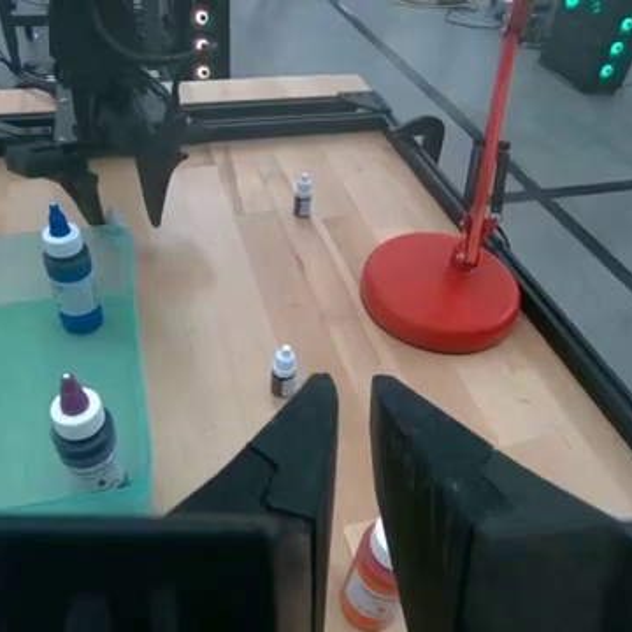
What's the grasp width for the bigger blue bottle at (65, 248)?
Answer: 3.2 cm
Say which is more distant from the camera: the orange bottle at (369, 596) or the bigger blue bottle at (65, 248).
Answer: the bigger blue bottle
